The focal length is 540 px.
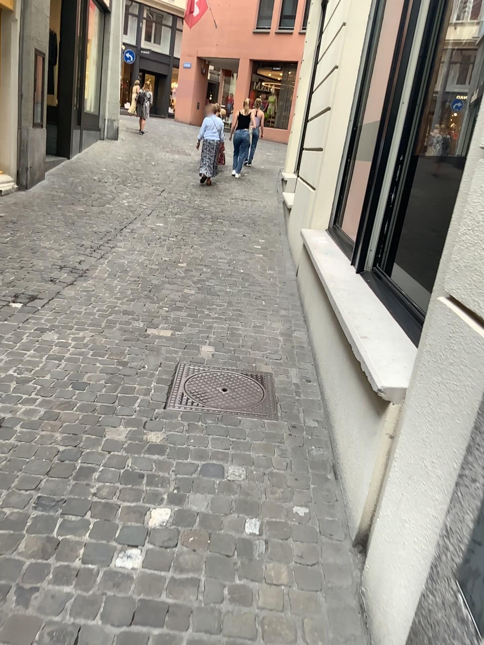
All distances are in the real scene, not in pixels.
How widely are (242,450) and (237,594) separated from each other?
821mm

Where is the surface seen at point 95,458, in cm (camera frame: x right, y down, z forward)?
(-62, 61, 228)

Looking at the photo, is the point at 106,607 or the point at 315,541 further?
the point at 315,541

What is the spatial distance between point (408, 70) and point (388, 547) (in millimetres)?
2675

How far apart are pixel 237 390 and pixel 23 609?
1.67 m

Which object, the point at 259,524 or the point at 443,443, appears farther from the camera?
the point at 259,524

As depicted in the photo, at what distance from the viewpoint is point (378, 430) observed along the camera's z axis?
79.1 inches

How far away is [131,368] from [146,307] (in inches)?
42.3

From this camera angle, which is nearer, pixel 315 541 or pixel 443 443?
pixel 443 443

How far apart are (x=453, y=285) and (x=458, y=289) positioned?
0.03 meters

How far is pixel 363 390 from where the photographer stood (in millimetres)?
2283

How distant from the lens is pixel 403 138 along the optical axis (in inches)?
126

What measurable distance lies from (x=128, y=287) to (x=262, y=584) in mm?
3187

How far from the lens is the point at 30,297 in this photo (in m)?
4.08

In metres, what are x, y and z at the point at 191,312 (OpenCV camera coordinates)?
(-0.39, -0.02, 4.18)

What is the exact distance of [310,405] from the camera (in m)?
2.97

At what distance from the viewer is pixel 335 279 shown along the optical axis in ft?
10.5

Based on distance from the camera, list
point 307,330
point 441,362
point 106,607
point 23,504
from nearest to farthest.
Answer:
point 441,362 < point 106,607 < point 23,504 < point 307,330

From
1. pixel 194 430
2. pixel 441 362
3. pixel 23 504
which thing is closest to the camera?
pixel 441 362

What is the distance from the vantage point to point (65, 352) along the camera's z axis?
128 inches

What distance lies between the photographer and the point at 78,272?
4.75 metres

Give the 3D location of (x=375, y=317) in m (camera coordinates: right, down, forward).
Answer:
(0.61, 0.01, 2.45)

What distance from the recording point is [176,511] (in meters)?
2.03
